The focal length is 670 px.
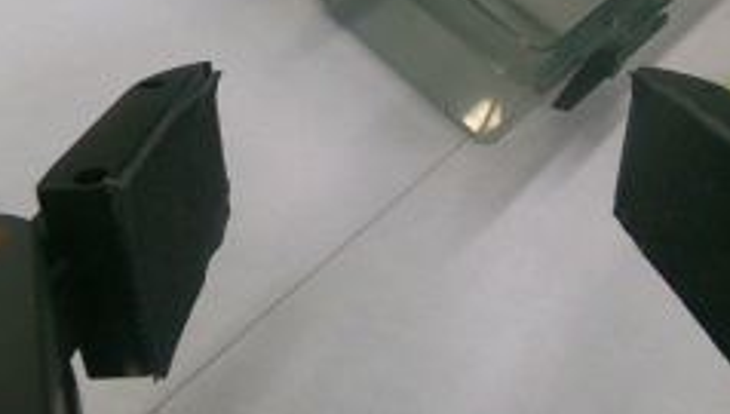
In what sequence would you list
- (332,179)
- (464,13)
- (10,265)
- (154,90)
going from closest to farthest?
(10,265) → (154,90) → (464,13) → (332,179)

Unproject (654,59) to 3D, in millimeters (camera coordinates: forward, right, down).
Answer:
(195, 87, -44)

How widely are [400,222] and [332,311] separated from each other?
1.08 inches

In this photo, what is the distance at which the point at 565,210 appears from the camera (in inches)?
6.62

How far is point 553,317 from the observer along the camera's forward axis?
0.510 feet

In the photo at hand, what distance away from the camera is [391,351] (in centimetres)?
14.7

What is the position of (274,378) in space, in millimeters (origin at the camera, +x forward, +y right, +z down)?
(141, -19, 36)

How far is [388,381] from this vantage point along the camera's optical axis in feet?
0.472

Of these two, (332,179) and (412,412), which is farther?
(332,179)

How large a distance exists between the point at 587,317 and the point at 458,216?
3.8 centimetres

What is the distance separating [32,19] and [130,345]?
0.422ft

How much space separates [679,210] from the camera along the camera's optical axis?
86mm

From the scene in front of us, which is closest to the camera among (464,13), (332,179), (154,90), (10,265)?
(10,265)

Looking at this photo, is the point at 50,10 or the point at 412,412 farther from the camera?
the point at 50,10

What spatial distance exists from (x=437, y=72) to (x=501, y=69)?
0.082 ft

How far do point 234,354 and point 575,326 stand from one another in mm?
77

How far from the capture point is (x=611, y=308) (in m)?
0.158

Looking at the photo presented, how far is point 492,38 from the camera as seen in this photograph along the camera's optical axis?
136 millimetres

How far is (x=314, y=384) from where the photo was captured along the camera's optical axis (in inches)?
5.57

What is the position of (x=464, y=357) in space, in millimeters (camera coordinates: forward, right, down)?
(148, 22, 33)

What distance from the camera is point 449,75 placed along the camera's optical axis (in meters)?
0.157

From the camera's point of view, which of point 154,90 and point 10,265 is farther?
point 154,90

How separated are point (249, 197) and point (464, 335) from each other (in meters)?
0.059
